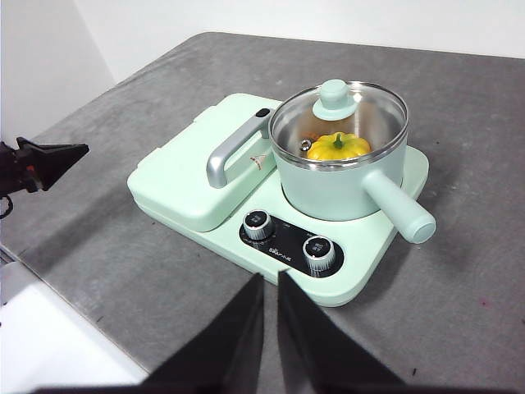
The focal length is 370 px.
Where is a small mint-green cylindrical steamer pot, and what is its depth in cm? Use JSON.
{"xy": [345, 189], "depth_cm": 39.6}
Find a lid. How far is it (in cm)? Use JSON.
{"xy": [363, 110], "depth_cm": 44.3}
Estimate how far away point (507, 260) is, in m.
0.418
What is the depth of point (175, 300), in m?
0.469
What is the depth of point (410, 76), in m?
0.718
